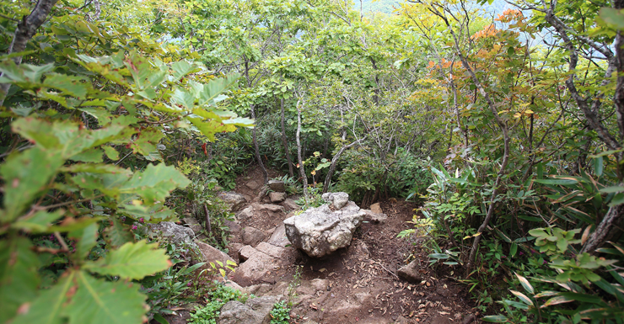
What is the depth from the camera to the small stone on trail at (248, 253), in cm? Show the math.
Edge pixels: (239, 261), (254, 248)
Physical size across the view ≈ 29.0 cm
Size in the image = √((254 − 239)² + (261 − 248)²) = 20 px
Focal length ≈ 280 px
Distance = focal length × physical size / size in the image = 280 × 29.0 / 20 = 406.0 cm
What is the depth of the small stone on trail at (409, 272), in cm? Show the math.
Edge pixels: (396, 273), (420, 273)
Physical size across the view ≈ 24.3 cm
Size in the image = 420 − 396 = 24 px
Distance = focal length × physical size / size in the image = 280 × 24.3 / 24 = 283.5 cm
